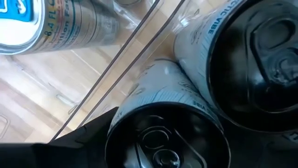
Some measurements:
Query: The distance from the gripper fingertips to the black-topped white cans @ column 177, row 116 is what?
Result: 36 mm
